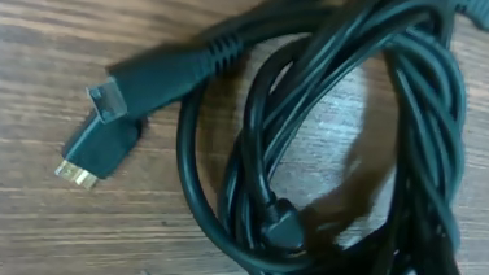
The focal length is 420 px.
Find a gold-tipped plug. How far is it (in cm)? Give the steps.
Location: (77, 175)
Edges: (59, 166), (93, 184)
Size in pixels = sqrt((93 - 59)^2 + (184 - 166)^2) = 38 px
Physical size: about 1.2 cm
Depth = focal length * physical size / size in pixels = 420 * 1.2 / 38 = 13.3 cm
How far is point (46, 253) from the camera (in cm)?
13.4
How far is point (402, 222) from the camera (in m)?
0.167
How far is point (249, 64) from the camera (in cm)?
14.6
